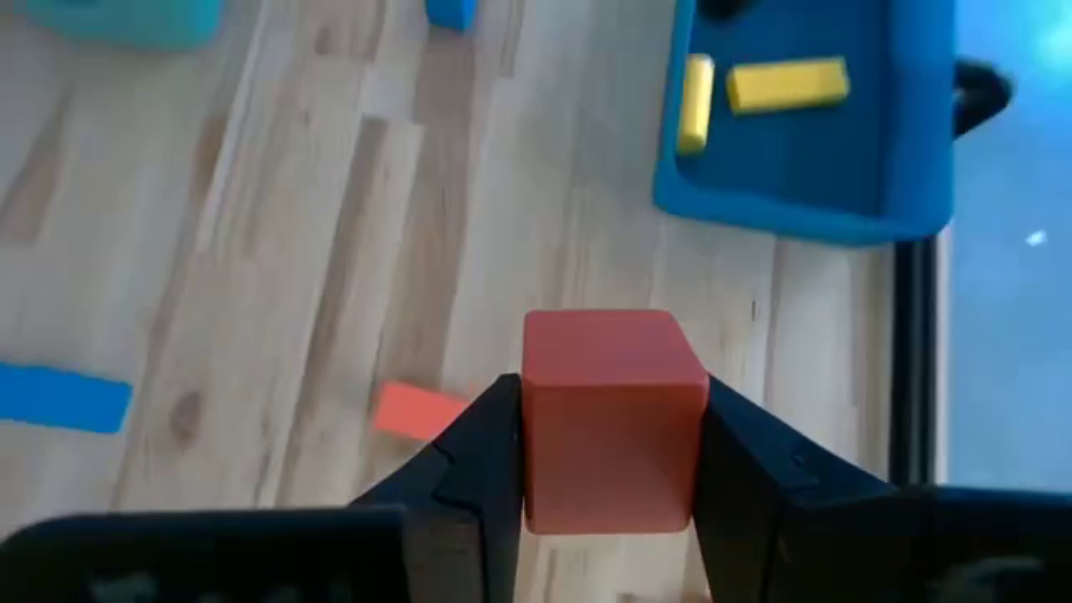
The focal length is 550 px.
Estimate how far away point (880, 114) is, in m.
0.422
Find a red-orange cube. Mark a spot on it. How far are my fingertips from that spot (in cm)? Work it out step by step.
Where the fingertips would meet: at (598, 394), depth ~ 10.9 cm
Red-orange cube: at (610, 419), depth ~ 8.4 cm
Ahead = object depth - fingertip depth = 8.4 - 10.9 = -2.5 cm
Right of the fingertips ~ -0.1 cm
Down from the fingertips ~ 0.0 cm
Straight-line distance = sqrt(ahead**2 + right**2 + down**2) = sqrt((-2.5)**2 + (-0.1)**2 + 0.0**2) = 2.5 cm
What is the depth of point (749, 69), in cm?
41.0
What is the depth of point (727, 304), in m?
0.391
